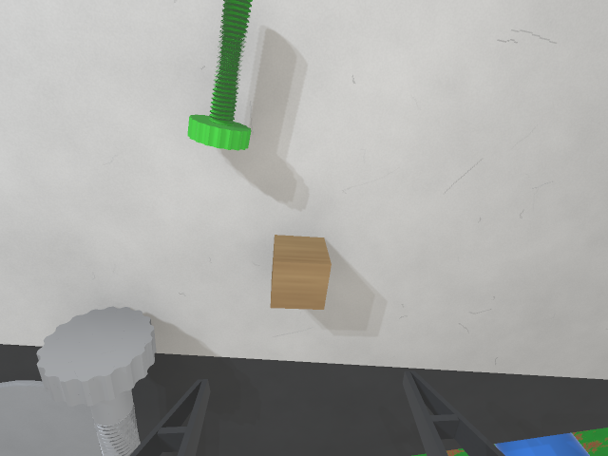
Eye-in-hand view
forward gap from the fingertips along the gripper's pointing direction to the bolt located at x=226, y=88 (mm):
58
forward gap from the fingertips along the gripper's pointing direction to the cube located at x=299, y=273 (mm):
50
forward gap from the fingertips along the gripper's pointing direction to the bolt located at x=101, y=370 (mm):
32
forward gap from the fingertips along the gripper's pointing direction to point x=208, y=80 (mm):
73
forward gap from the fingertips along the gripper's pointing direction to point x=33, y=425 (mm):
71
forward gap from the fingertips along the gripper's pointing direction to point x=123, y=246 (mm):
73
